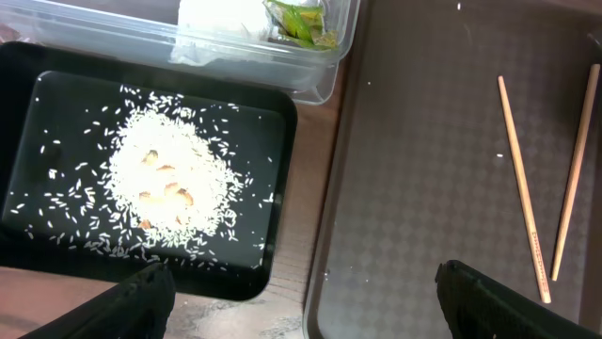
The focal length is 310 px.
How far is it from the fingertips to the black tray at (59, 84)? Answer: 13.3 in
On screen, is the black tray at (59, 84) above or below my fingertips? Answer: above
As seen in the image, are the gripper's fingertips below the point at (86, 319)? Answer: no
